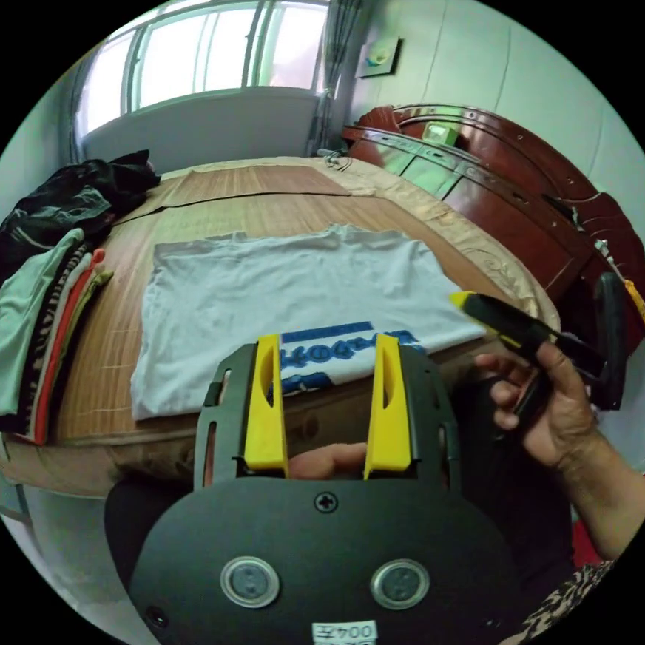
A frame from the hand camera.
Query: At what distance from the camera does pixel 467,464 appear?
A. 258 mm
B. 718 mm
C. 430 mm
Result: A
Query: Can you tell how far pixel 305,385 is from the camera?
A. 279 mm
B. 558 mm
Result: A
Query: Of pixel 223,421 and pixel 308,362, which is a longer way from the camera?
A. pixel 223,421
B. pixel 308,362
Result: B
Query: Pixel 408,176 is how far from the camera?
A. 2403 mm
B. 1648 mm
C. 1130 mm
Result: C
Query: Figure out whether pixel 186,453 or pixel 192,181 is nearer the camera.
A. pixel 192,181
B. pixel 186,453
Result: B
